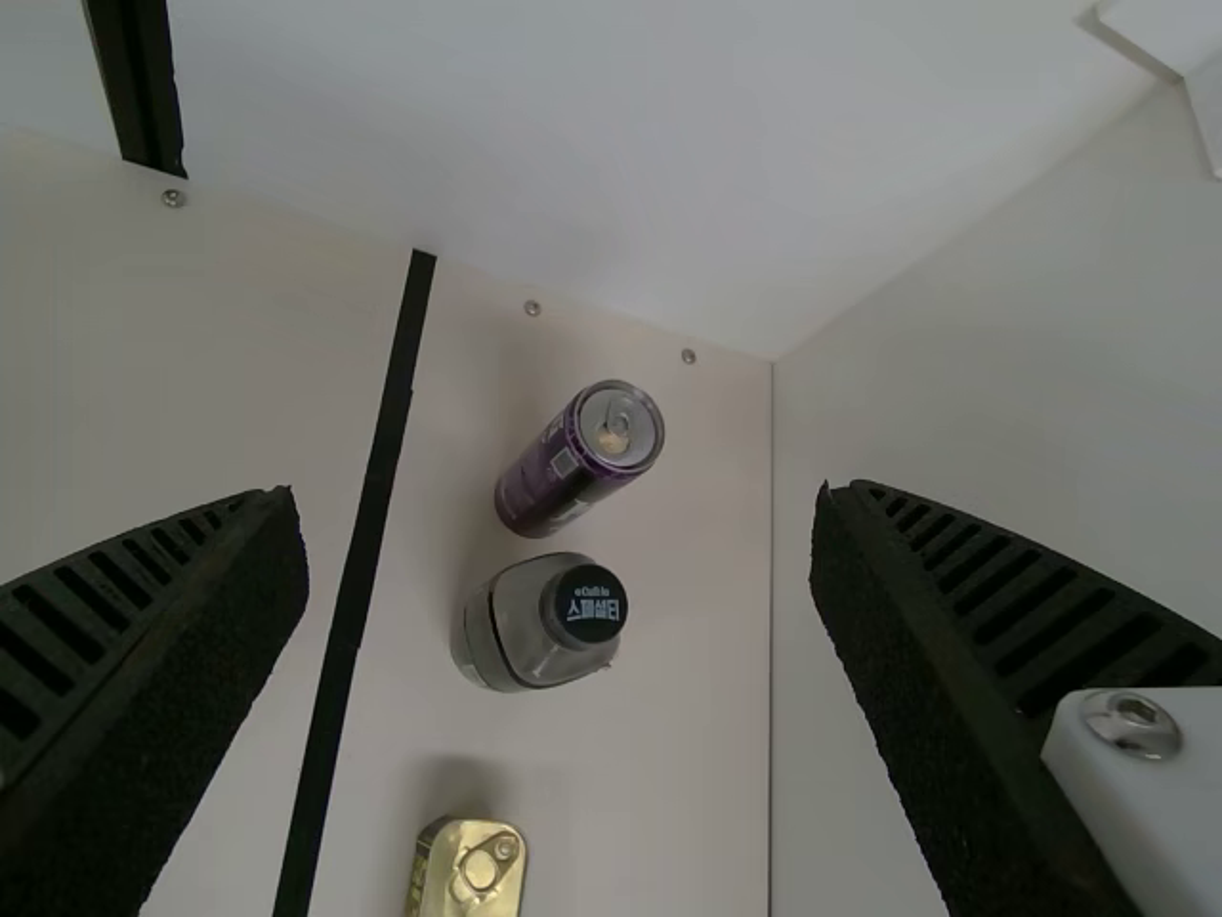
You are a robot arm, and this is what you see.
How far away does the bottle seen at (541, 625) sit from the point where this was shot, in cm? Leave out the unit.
35.9
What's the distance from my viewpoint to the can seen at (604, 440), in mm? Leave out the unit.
403
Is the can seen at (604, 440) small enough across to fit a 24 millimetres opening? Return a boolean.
False
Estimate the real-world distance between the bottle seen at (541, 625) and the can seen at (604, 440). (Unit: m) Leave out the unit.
0.104
